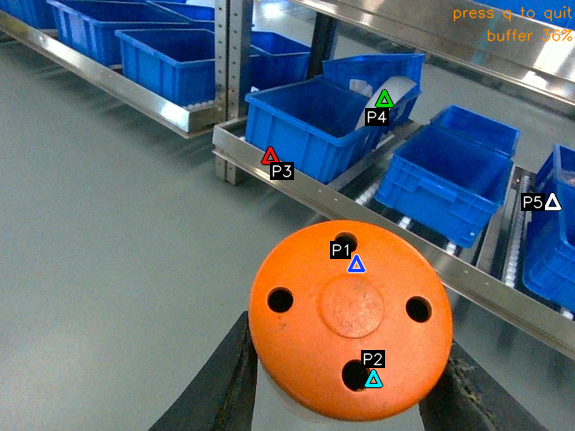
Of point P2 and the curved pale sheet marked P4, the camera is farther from the curved pale sheet marked P4.
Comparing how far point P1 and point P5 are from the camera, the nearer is point P1.
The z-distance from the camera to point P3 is 1154 mm.
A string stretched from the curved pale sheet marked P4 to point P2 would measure 1384 mm.
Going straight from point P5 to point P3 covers 898 mm.
